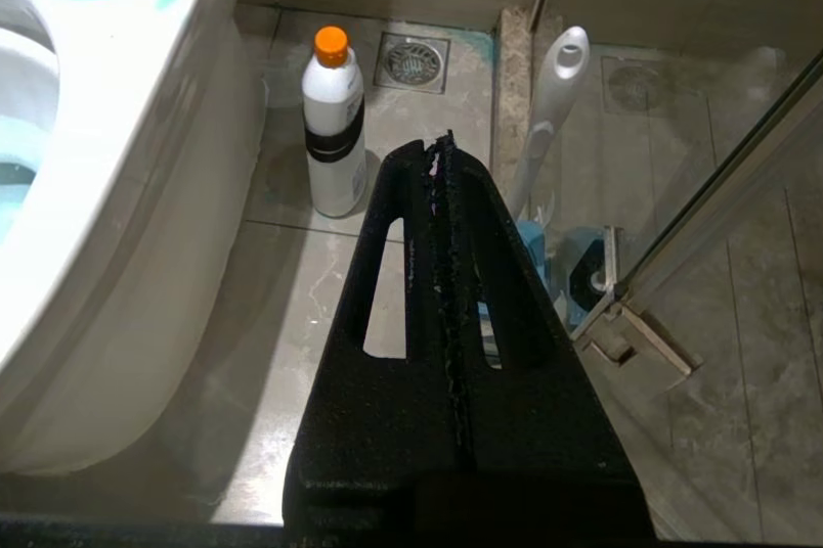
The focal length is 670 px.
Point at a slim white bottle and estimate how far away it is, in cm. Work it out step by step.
Pixel: (334, 79)
Edge pixels: (305, 123), (363, 120)
Apparent size = √((363 − 305)² + (123 − 120)²) = 58 px
Physical size ≈ 6.0 cm
Distance from the camera = focal length × physical size ÷ apparent size = 670 × 6.0 ÷ 58 = 69.3 cm
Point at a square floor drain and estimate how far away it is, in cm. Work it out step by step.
Pixel: (410, 58)
Edge pixels: (378, 59), (446, 67)
Apparent size = √((446 − 378)² + (67 − 59)²) = 68 px
Physical size ≈ 10.0 cm
Distance from the camera = focal length × physical size ÷ apparent size = 670 × 10.0 ÷ 68 = 98.5 cm
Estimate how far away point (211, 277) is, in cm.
74.4
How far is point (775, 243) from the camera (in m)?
0.804
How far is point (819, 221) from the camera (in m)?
0.818
